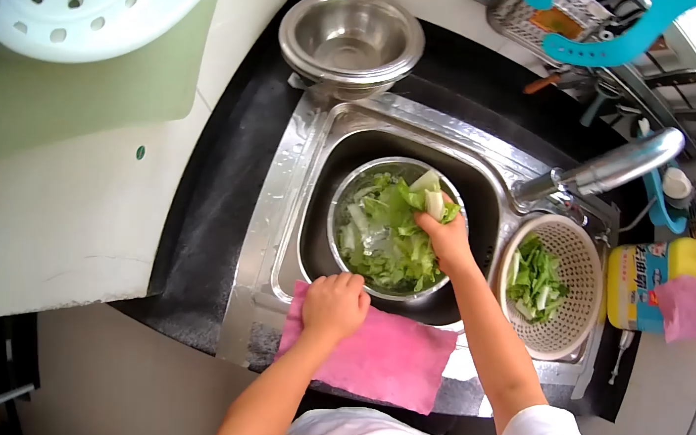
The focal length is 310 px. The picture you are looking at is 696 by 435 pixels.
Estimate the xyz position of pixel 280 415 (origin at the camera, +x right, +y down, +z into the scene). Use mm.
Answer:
(-83, 219, 286)

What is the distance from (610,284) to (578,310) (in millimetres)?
104

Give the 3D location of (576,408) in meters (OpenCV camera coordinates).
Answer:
(0.537, 0.448, 0.463)

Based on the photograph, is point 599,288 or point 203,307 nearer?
point 203,307

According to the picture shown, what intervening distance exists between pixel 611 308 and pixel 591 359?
132 mm

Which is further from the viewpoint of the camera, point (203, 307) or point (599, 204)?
point (599, 204)

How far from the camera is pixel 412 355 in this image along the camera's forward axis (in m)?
0.453

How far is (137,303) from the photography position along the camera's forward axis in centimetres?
42.0

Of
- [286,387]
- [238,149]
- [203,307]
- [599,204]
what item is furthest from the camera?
[599,204]

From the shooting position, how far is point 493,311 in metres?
0.364

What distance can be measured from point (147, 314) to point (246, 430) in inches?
12.19

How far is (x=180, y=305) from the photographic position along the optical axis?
17.14 inches

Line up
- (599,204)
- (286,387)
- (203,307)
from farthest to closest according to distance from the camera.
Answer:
(599,204), (203,307), (286,387)

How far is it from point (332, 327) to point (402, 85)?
0.441m

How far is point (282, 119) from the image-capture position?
534 millimetres

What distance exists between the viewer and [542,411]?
228mm

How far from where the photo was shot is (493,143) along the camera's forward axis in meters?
0.534

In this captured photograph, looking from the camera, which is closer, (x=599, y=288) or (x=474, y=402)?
(x=474, y=402)

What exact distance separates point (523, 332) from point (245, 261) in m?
0.595

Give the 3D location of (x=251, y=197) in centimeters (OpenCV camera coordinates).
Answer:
(-15.8, -3.4, 48.0)

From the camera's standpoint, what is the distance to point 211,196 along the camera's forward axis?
47.1cm

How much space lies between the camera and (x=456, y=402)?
443mm

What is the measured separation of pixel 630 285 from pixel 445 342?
44.7 cm
